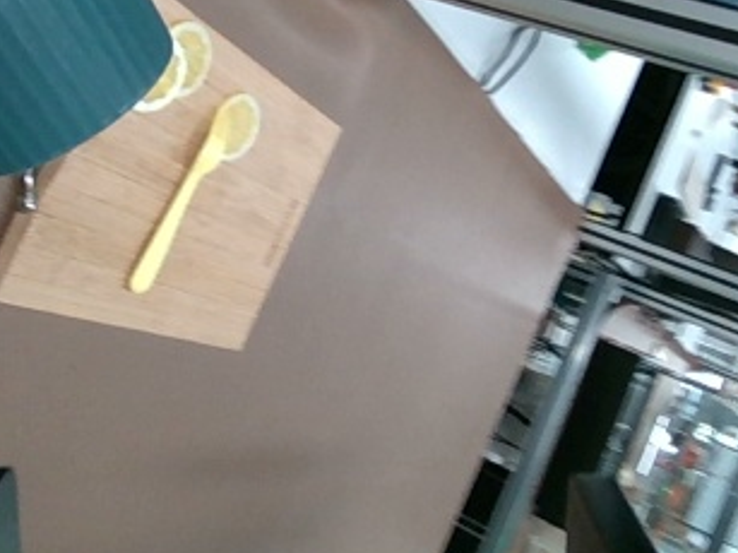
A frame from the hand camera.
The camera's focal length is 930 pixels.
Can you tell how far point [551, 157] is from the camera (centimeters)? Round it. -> 159cm.
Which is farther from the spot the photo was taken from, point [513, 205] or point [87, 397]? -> Point [513, 205].
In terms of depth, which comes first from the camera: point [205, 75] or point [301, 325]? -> Point [205, 75].
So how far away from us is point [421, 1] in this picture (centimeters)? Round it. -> 99cm.
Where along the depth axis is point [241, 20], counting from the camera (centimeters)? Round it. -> 73cm.
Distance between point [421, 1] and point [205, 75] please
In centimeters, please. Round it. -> 37cm.
